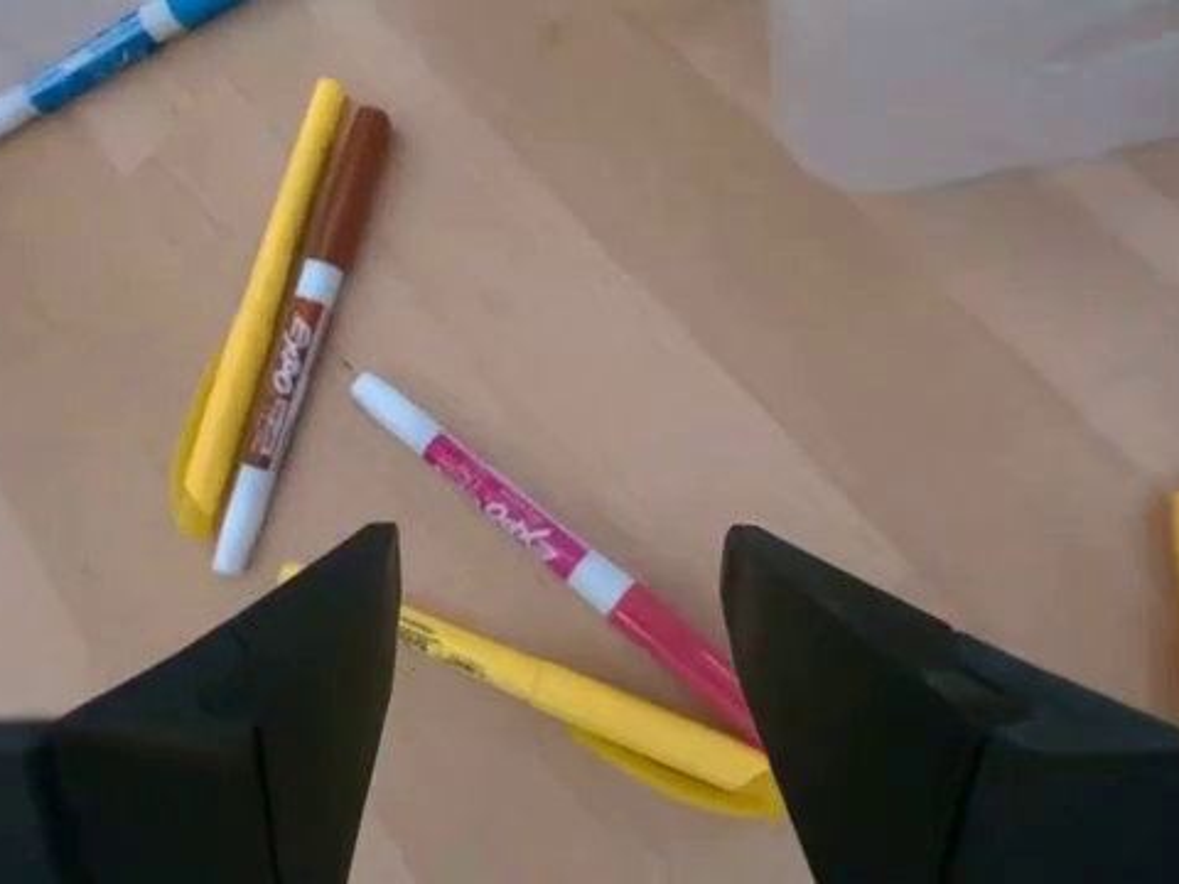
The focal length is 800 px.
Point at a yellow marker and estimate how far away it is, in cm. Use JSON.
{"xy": [207, 450], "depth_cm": 22.0}
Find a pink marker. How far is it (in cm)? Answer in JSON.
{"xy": [610, 590], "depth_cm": 18.5}
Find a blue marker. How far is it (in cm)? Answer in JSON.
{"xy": [42, 89], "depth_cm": 25.9}
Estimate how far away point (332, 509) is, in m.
0.217
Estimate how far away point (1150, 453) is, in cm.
16.5
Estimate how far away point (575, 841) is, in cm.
18.7
